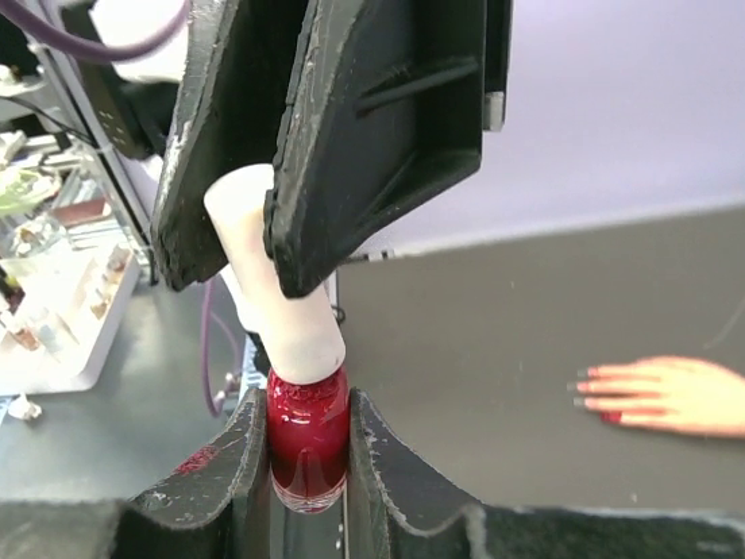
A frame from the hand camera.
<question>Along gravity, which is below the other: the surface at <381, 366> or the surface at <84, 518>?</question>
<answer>The surface at <381, 366></answer>
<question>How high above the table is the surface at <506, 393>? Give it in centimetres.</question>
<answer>About 0.0 centimetres</answer>
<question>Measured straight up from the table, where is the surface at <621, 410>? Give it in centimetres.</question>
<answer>About 1.7 centimetres</answer>
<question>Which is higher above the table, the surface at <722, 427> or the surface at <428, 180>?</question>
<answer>The surface at <428, 180></answer>
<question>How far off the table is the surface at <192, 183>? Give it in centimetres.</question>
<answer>About 48.5 centimetres</answer>
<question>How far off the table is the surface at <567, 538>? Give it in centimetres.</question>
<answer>About 49.5 centimetres</answer>
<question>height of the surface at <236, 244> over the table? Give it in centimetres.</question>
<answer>About 47.9 centimetres</answer>
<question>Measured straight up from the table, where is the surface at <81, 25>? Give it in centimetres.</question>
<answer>About 43.4 centimetres</answer>
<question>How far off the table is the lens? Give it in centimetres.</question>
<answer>About 53.1 centimetres</answer>
